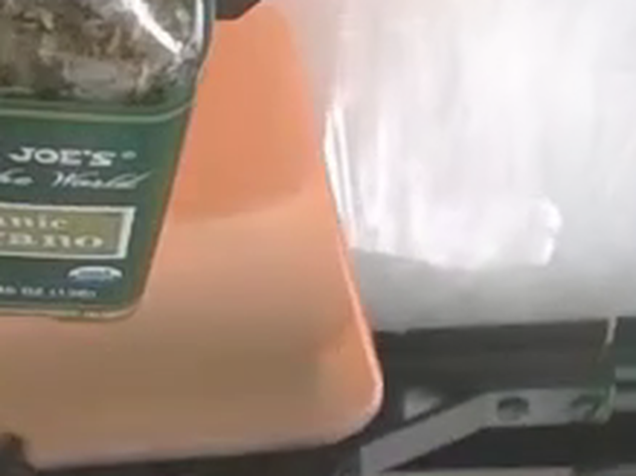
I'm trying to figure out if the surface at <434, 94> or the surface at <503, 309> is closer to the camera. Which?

surface at <434, 94>

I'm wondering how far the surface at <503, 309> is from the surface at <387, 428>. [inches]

2.0

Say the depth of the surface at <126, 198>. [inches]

4.0

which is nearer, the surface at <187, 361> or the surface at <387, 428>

surface at <187, 361>

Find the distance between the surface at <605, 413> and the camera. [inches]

12.4

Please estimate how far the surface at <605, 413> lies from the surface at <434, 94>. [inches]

4.9

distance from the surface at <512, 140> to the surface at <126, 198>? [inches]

6.8

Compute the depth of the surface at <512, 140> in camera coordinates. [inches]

10.1

